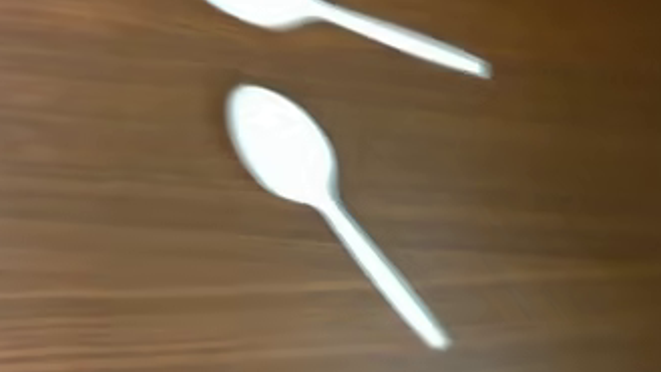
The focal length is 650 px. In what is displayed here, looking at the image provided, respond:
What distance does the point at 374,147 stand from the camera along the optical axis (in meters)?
0.339

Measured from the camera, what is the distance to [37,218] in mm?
292

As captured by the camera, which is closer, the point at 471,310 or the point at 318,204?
the point at 318,204

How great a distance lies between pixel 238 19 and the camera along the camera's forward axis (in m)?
0.320

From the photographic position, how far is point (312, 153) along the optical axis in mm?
320

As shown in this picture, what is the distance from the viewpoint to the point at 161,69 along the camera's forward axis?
0.309 metres

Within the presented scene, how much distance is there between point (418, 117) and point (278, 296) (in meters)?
0.119

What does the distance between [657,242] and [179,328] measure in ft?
0.942

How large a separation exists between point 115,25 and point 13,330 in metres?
0.143

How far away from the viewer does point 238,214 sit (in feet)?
1.044

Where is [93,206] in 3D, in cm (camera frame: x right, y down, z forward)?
(-10.6, 0.9, 29.9)

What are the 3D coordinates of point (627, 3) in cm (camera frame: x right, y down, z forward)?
(18.4, -11.3, 39.1)

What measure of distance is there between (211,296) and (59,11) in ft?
0.484

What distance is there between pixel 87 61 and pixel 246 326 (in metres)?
0.144

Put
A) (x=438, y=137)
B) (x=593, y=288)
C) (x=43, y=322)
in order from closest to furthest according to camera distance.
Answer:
1. (x=43, y=322)
2. (x=438, y=137)
3. (x=593, y=288)

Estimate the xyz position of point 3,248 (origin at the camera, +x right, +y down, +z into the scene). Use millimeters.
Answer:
(-141, 27, 288)

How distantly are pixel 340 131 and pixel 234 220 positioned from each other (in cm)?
7.0

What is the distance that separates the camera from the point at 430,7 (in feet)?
1.151

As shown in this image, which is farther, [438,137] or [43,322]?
[438,137]

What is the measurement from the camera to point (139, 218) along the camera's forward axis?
305mm

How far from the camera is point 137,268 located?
0.304 meters

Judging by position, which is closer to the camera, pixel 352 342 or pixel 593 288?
pixel 352 342

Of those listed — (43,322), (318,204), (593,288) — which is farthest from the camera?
(593,288)
